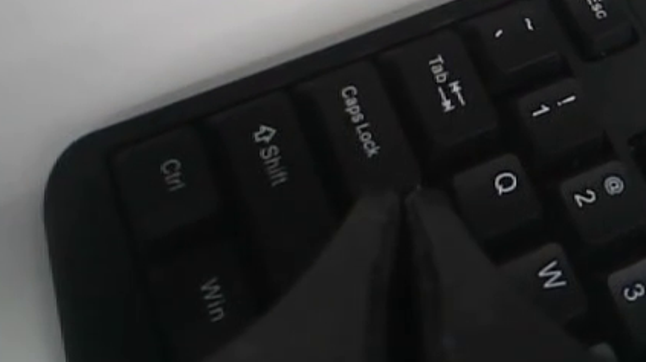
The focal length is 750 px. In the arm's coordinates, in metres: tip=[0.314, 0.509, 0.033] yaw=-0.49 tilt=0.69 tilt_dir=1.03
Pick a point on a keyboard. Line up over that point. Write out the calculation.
Keyboard: pixel (561, 98)
Spot straight below the gripper: (386, 293)
Offset right in the image ≈ 0.034 m
Offset up in the image ≈ 0.038 m
Image right, in the arm's axes = (cos(yaw), sin(yaw)) = (cos(-0.49), sin(-0.49)) = (0.882, -0.471)
Image up, in the arm's axes = (-sin(yaw), cos(yaw)) = (0.471, 0.882)
Move = offset right × image right + offset up × image up = 0.034 × (0.882, -0.471) + 0.038 × (0.471, 0.882) = (0.048, 0.018) m
Target = tip + move = (0.314, 0.509) + (0.048, 0.018) = (0.362, 0.527) m
Length of the move = √(0.048² + 0.018²) = 0.051 m
Lined up already (within 0.02 m)? 0.051 ≥ 0.02, so no
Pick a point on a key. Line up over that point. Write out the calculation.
Key: pixel (164, 174)
Spot straight below the gripper: (386, 293)
Offset right in the image ≈ -0.045 m
Offset up in the image ≈ 0.020 m
Image right, in the arm's axes = (cos(yaw), sin(yaw)) = (cos(-0.49), sin(-0.49)) = (0.882, -0.471)
Image up, in the arm's axes = (-sin(yaw), cos(yaw)) = (0.471, 0.882)
Move = offset right × image right + offset up × image up = -0.045 × (0.882, -0.471) + 0.020 × (0.471, 0.882) = (-0.030, 0.039) m
Target = tip + move = (0.314, 0.509) + (-0.030, 0.039) = (0.284, 0.548) m
Length of the move = √((-0.030)² + 0.039²) = 0.049 m
Lined up already (within 0.02 m)? 0.049 ≥ 0.02, so no
